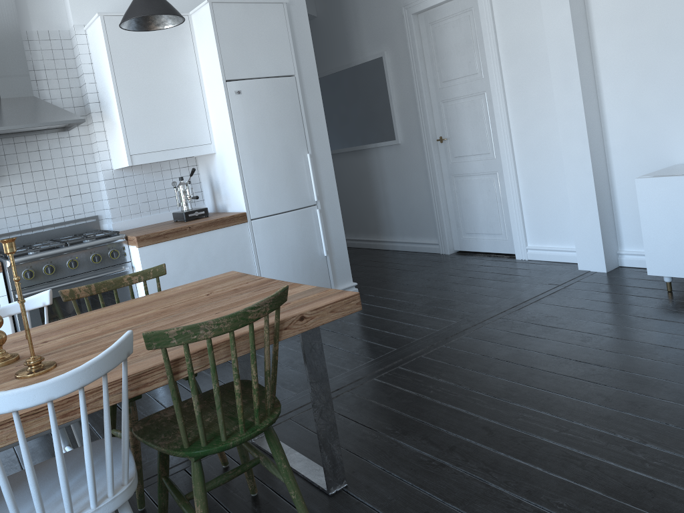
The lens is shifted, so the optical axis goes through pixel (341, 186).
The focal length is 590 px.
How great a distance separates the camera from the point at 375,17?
6072 millimetres

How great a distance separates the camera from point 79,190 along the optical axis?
4.31 m

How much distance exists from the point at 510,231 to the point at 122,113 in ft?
11.0

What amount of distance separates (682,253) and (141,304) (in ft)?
9.93

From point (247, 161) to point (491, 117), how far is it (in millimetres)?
2266

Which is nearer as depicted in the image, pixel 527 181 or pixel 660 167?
pixel 660 167

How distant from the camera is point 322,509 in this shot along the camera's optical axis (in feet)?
6.69

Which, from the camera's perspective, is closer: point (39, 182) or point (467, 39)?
point (39, 182)

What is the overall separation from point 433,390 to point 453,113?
10.6 ft

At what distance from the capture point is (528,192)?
4942 mm

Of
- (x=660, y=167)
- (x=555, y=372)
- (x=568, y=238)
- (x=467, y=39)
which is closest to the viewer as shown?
(x=555, y=372)

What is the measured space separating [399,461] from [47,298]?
1561mm

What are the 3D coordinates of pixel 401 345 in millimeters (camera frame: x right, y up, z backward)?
(352, -948, -3500)

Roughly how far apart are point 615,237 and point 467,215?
150 centimetres

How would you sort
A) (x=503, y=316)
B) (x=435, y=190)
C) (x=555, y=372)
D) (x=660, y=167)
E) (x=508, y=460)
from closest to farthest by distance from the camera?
1. (x=508, y=460)
2. (x=555, y=372)
3. (x=503, y=316)
4. (x=660, y=167)
5. (x=435, y=190)

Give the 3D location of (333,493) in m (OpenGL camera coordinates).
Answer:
(-0.03, -1.11, -2.12)

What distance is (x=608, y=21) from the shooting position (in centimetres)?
415

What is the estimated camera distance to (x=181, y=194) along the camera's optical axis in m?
4.31

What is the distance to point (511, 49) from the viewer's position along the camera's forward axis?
482 cm

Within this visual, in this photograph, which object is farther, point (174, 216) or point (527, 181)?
point (527, 181)

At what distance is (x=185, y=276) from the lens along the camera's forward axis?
3.89m

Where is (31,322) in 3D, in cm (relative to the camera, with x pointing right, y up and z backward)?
(-185, -81, -351)

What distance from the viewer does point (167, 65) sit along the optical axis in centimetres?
420
